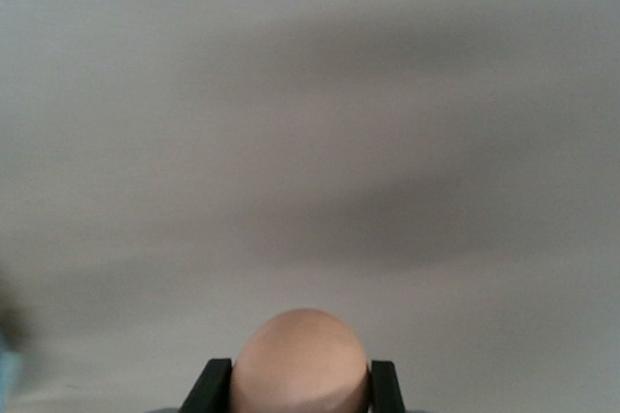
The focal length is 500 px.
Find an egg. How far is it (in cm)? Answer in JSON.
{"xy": [301, 390], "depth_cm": 13.0}
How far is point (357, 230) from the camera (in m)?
0.275
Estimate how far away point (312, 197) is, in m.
0.264
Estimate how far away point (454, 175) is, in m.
0.268
